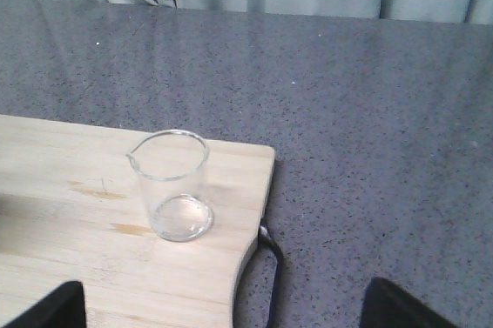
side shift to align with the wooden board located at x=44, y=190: 14 cm to the left
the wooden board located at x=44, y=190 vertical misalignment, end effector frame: 4 cm down
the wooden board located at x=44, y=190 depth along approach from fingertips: 22 cm
